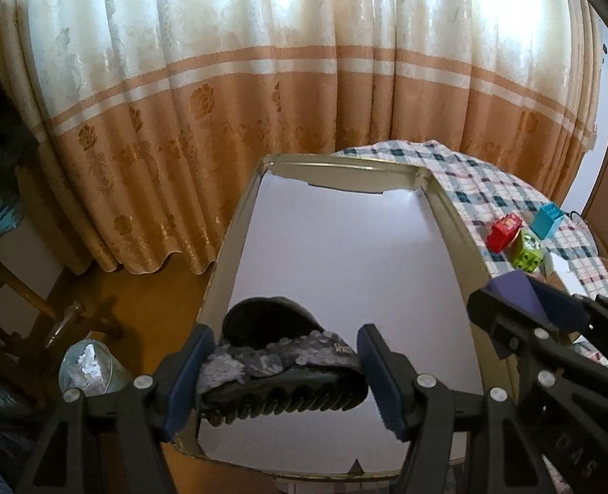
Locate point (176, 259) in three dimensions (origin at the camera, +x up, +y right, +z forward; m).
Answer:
(-0.047, -0.525, 1.007)

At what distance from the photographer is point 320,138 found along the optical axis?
60.5cm

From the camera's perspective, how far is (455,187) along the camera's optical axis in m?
0.34

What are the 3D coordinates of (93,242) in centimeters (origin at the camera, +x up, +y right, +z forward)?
(3.2, -83.2, 81.0)

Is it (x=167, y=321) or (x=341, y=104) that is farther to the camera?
(x=167, y=321)

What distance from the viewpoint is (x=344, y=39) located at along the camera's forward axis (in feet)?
1.44

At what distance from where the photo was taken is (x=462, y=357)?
0.523 feet

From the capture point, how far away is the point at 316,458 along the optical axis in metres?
0.12

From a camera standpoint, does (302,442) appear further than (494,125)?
No

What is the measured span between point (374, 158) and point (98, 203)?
2.774 feet

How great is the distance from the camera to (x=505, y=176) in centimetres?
37.5

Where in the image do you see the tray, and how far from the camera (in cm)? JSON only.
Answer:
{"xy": [449, 225], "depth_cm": 22.7}

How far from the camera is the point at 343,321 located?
18.6 centimetres

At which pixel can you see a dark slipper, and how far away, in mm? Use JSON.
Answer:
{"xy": [279, 355], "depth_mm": 97}

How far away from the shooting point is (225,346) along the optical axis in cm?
9.7

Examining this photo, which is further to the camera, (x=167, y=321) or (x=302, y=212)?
(x=167, y=321)

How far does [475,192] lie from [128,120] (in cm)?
83.9

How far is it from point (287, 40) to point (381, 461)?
27.94 inches
